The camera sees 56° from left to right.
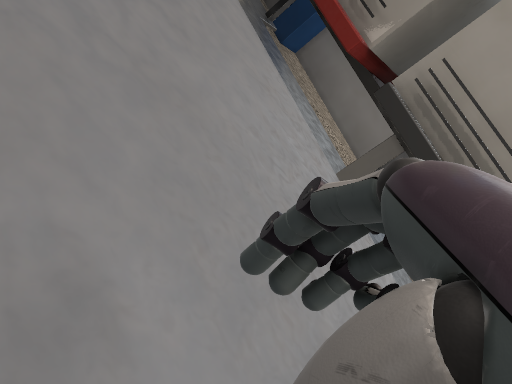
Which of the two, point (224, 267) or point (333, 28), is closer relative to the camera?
point (224, 267)

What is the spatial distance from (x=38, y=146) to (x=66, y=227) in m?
0.07

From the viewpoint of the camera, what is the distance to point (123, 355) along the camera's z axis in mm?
333

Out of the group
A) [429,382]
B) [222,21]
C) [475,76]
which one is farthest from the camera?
[475,76]

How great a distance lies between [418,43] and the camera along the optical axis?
2.21 meters

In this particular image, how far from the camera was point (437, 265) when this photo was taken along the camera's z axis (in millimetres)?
90

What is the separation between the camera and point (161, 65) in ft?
2.05

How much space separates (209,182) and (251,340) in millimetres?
188

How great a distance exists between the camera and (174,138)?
548 millimetres

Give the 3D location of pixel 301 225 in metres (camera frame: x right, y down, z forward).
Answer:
(0.018, 0.013, 0.189)

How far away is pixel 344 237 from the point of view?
0.667ft

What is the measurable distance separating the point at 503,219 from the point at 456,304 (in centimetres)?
1.8

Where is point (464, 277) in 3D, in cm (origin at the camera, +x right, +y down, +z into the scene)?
(3.7, 1.5, 8.6)

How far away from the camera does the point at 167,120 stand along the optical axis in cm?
55.9

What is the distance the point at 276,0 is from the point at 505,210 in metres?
5.46

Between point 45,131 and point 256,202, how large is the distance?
28.8 cm

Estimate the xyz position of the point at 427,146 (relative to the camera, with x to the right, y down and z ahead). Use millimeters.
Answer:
(652, -173, 1842)

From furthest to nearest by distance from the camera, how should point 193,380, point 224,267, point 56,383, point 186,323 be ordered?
point 224,267 > point 186,323 > point 193,380 > point 56,383

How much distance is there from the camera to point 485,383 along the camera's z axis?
0.07 metres

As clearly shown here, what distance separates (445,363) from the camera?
0.251ft

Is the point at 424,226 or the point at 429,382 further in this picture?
the point at 424,226

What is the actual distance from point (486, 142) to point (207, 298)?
5.423 ft

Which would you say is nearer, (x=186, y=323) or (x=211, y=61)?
(x=186, y=323)
